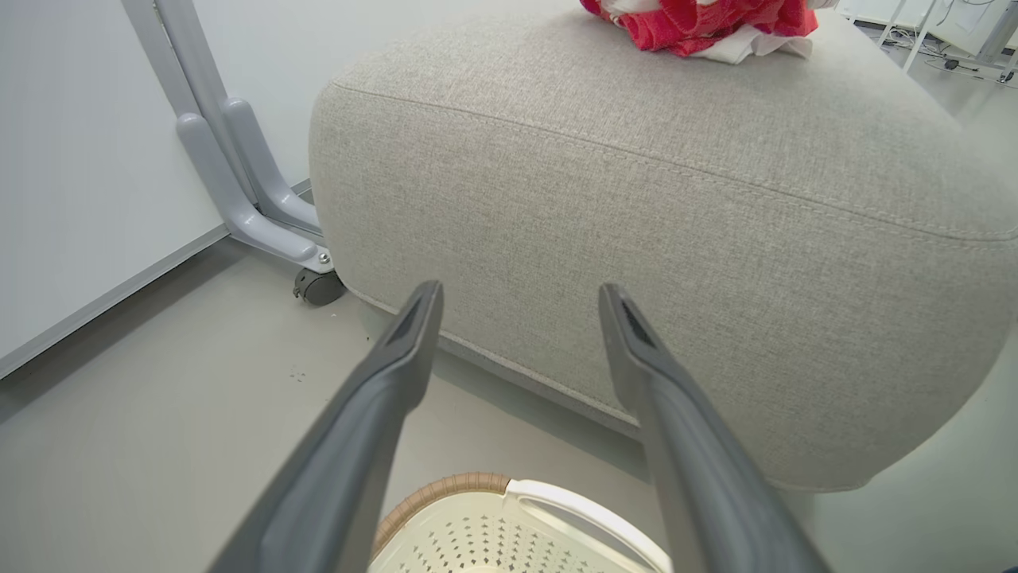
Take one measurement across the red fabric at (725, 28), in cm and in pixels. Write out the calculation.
Real span: about 14.6 cm
Edge pixels: (625, 28), (815, 28)
Span in the image = 815 - 625 = 190 px
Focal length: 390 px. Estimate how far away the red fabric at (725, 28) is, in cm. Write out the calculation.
Depth = focal length * real span / span in the image = 390 * 14.6 / 190 = 30.0 cm
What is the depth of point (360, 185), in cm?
32.4
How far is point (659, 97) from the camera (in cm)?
25.1
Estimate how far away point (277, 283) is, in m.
0.591
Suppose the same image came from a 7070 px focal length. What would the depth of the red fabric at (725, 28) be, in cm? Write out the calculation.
Depth = focal length * real span / span in the image = 7070 * 14.6 / 190 = 543.3 cm
